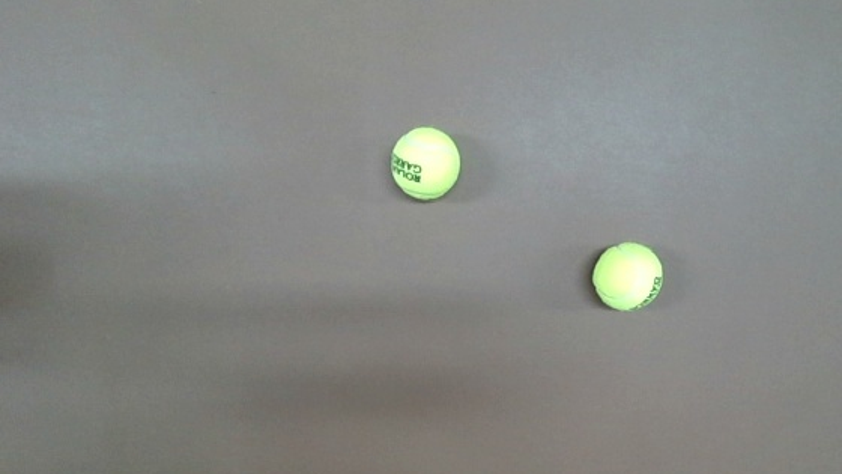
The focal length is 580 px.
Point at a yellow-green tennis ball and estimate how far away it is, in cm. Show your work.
Pixel: (426, 160)
Opposite edges: (425, 128), (425, 199)
Size in the image = 199 − 128 = 71 px
Actual size ≈ 6.6 cm
Distance from the camera = focal length × actual size / size in the image = 580 × 6.6 / 71 = 53.9 cm
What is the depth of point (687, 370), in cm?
63.4
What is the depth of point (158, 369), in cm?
65.8
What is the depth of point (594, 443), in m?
0.652
